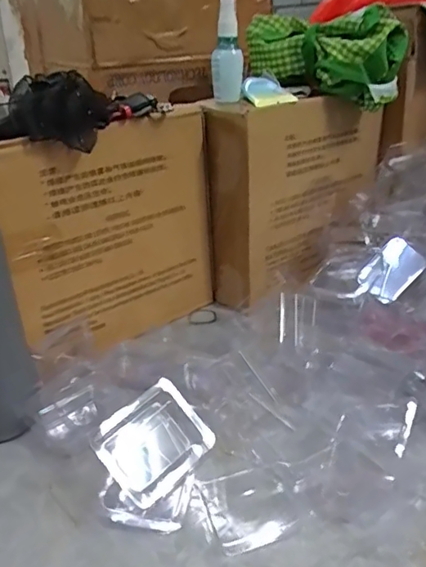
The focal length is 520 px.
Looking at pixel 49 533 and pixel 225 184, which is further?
pixel 225 184

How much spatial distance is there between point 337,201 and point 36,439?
529 millimetres

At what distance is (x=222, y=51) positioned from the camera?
2.120 ft

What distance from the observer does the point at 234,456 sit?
48.4 centimetres

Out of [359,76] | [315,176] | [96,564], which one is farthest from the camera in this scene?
[315,176]

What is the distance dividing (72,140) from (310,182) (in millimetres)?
344

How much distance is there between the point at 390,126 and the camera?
30.36 inches

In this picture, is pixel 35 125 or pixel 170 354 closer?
pixel 35 125

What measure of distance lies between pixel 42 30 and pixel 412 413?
0.97 m

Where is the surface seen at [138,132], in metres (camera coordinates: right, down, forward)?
(-0.086, -0.173, 0.597)

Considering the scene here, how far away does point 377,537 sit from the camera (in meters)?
0.40

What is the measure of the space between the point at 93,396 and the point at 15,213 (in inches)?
8.23

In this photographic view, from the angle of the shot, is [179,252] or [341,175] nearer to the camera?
[179,252]

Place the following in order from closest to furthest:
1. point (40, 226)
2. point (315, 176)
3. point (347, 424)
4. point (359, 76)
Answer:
point (347, 424), point (40, 226), point (359, 76), point (315, 176)

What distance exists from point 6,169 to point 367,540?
1.547 feet

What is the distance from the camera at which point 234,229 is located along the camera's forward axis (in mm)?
696

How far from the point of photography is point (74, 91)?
50.9cm

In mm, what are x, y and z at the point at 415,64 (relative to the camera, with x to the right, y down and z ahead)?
(287, -311, 744)

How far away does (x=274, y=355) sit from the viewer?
57.0 centimetres

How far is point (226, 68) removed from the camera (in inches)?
25.80

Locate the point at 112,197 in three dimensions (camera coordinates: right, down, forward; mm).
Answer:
(-118, -101, 607)

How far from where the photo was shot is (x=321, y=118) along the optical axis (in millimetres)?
684

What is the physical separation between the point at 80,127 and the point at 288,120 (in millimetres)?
266
